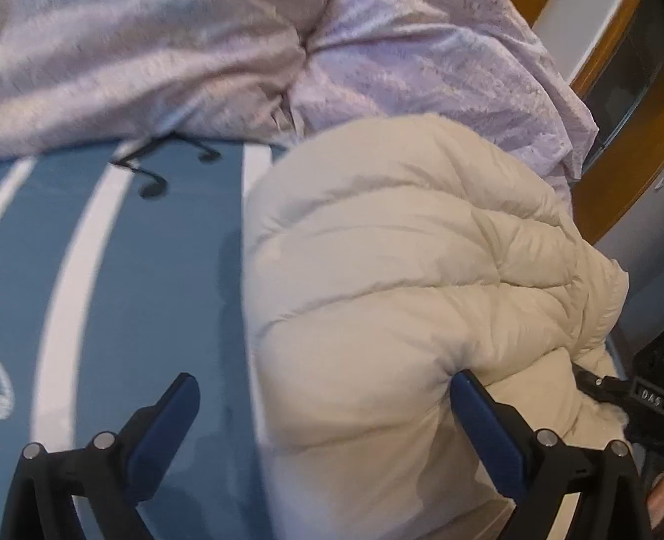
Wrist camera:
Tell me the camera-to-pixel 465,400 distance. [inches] about 3.7 inches
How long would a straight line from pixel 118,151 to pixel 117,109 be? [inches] about 1.8 inches
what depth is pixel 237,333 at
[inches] about 6.8 inches
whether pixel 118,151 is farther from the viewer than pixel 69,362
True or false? true
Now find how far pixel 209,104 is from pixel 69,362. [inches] about 9.8 inches
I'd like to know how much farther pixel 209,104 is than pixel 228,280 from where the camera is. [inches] about 2.1 inches
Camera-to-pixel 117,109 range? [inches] about 8.0 inches
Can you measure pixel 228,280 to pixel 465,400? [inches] about 6.2 inches
